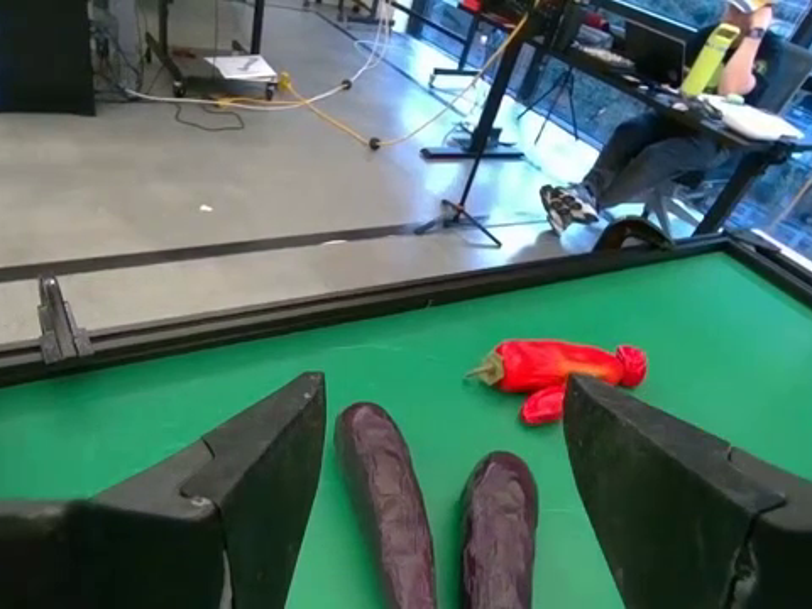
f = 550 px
> You're trying to reach the red pepper seen at (x=526, y=366). Move left or right? Answer in a sentence.
For the red pepper seen at (x=526, y=366), it's right.
> What forward advance puts the fingertips level with the red pepper seen at (x=526, y=366)? Tell me briefly.
266 mm.
